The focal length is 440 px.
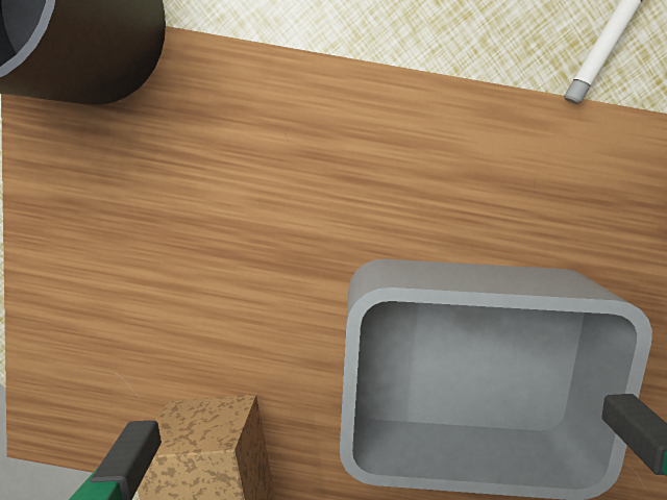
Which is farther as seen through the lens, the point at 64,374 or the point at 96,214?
the point at 64,374

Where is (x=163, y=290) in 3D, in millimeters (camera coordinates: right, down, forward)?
(-100, 24, 261)

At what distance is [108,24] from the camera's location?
17.9 cm

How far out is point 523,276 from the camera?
22.8 centimetres

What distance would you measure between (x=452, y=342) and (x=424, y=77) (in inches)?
5.75

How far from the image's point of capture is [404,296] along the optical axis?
20.3 centimetres

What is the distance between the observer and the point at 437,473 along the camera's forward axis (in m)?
0.230

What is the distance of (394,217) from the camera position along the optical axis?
244 mm

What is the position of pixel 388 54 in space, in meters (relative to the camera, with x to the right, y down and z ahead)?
(0.028, -0.099, 0.225)

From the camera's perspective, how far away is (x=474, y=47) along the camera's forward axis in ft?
0.731

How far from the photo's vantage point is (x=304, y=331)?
10.36 inches

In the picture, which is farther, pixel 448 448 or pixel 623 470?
pixel 623 470

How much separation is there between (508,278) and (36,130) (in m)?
0.262

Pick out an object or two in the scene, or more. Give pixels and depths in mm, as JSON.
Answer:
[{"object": "tray", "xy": [486, 378], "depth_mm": 261}, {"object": "pen", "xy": [601, 50], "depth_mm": 211}]

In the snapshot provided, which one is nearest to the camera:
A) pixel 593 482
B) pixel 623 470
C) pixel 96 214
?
pixel 593 482

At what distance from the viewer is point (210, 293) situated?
260mm

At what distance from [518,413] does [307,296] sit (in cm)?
14.4

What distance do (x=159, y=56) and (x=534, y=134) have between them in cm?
19.7
